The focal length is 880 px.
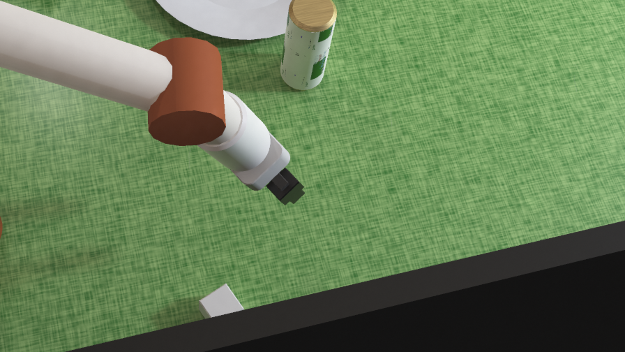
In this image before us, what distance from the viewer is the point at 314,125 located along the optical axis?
1053 mm

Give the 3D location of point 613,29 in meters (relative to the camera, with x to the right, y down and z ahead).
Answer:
(0.396, -0.192, 1.159)

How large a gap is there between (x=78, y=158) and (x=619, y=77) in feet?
2.23

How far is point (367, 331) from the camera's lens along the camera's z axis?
61.8 cm

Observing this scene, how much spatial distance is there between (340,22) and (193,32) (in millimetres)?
185

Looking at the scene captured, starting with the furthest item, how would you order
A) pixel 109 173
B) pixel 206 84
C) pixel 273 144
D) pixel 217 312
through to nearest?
pixel 109 173
pixel 217 312
pixel 273 144
pixel 206 84

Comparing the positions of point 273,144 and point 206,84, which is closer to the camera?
point 206,84

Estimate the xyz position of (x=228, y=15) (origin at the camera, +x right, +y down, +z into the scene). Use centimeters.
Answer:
(-10.4, -19.9, 109.4)

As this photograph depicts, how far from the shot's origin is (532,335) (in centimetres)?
83.8

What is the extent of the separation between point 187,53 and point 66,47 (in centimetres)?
8.6

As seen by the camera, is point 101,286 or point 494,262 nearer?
point 494,262

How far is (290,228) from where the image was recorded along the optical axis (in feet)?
3.27

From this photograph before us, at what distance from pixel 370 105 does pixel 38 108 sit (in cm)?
39.1

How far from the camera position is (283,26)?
3.558ft

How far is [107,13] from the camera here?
3.566 ft

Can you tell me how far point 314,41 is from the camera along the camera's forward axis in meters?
0.97

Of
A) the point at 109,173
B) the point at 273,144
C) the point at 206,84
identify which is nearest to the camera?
the point at 206,84

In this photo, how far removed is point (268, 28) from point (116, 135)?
0.23 meters

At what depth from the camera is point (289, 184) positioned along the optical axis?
0.81 m

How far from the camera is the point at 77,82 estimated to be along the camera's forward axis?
60.9cm

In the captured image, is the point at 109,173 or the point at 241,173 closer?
the point at 241,173

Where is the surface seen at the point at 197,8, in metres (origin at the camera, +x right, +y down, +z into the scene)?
(-0.143, -0.208, 1.091)
